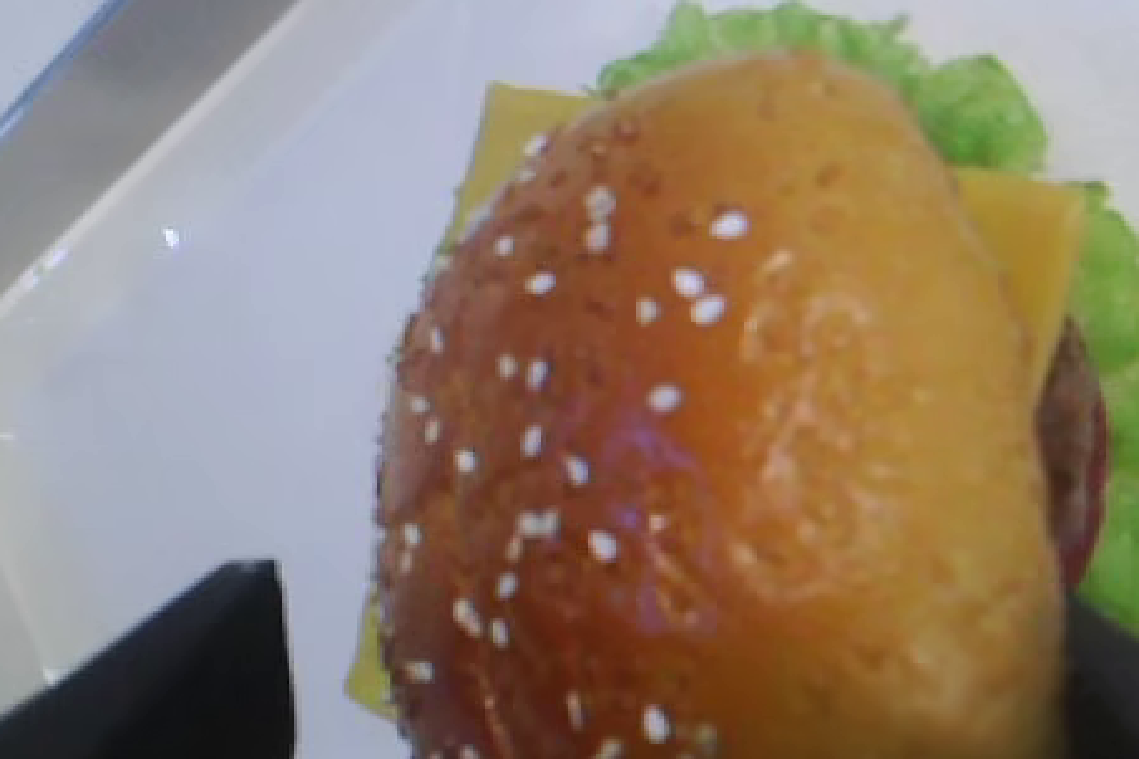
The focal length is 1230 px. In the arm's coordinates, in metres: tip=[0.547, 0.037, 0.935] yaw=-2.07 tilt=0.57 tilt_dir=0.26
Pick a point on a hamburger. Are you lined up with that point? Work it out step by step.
Hamburger: pixel (735, 524)
Spot straight below the gripper: (609, 689)
Gap right in the picture ≈ 0.023 m
Gap up in the picture ≈ 0.018 m
Picture right, in the arm's axes = (cos(yaw), sin(yaw)) = (cos(-2.07), sin(-2.07)) = (-0.479, -0.878)
Picture up, in the arm's axes = (-sin(yaw), cos(yaw)) = (0.878, -0.479)
Move = gap right · picture right + gap up · picture up = 0.023 · (-0.479, -0.878) + 0.018 · (0.878, -0.479) = (0.005, -0.029) m
New position = tip + move = (0.547, 0.037) + (0.005, -0.029) = (0.552, 0.008) m
Distance to move = √(0.005² + (-0.029)²) = 0.029 m
Lined up (within 0.02 m)? 0.029 ≥ 0.02, so no
